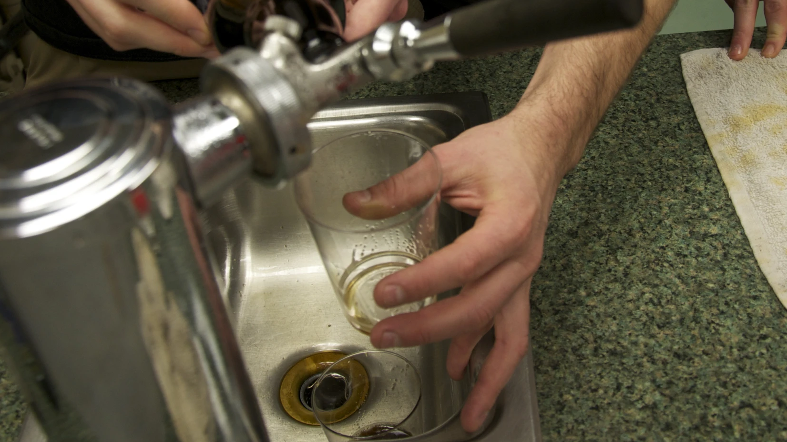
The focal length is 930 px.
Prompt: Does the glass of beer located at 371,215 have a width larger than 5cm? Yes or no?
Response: Yes.

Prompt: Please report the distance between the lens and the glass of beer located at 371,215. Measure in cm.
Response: 48.8cm.

